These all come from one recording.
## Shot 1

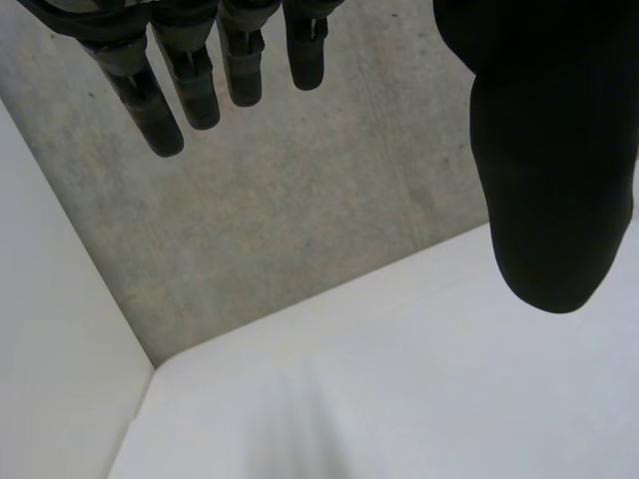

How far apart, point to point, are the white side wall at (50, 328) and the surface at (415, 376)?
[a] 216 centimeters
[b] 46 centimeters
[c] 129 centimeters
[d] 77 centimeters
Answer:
[b] 46 centimeters
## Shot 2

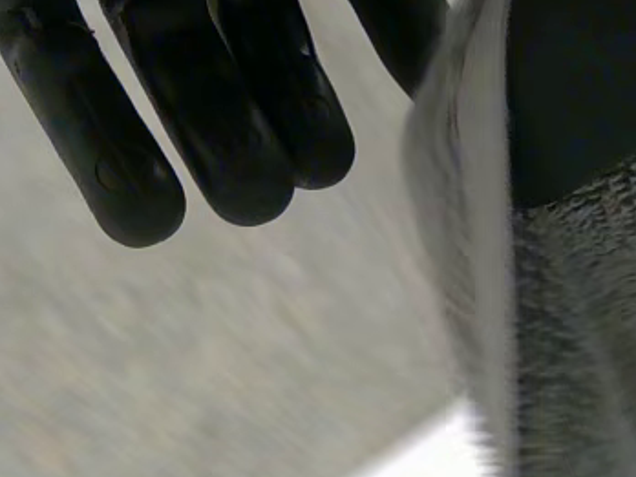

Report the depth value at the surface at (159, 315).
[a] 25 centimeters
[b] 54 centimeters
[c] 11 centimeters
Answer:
[b] 54 centimeters
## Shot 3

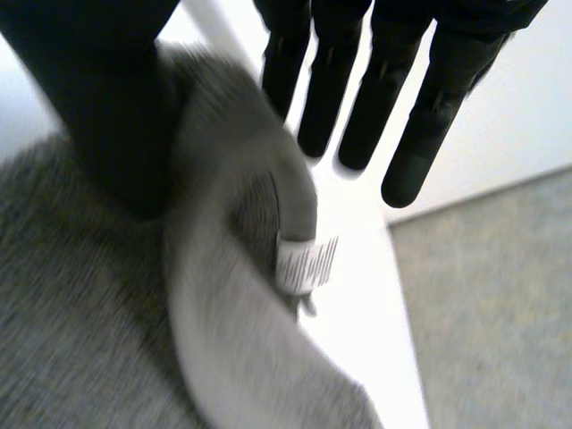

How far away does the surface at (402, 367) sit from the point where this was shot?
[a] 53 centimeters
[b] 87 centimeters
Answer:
[a] 53 centimeters
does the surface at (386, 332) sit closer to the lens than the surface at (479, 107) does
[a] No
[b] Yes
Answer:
[b] Yes
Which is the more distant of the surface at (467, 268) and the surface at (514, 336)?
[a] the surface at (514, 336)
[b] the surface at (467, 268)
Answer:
[b] the surface at (467, 268)
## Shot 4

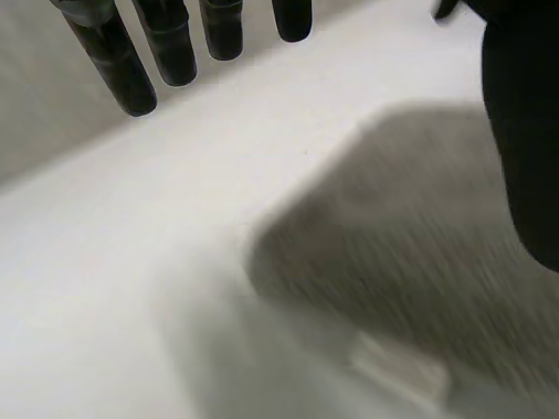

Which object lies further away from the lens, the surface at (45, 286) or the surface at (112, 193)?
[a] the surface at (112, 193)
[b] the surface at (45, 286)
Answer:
[a] the surface at (112, 193)
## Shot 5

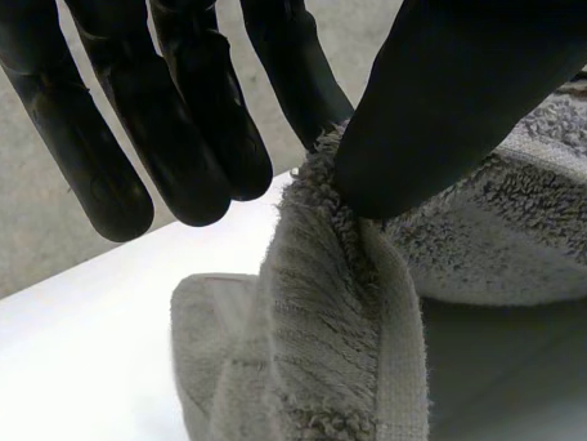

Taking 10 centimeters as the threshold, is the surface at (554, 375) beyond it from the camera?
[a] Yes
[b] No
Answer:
[a] Yes
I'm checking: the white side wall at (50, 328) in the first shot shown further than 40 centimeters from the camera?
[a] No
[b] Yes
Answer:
[b] Yes
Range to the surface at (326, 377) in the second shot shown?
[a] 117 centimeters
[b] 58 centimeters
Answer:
[b] 58 centimeters
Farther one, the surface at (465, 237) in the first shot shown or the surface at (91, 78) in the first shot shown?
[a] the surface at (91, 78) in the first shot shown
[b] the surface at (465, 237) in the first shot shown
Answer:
[b] the surface at (465, 237) in the first shot shown
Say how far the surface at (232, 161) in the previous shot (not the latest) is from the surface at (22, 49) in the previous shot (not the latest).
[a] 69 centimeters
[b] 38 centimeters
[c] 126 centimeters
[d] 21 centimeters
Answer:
[b] 38 centimeters
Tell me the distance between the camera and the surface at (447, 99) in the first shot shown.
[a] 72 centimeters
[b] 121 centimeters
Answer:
[a] 72 centimeters
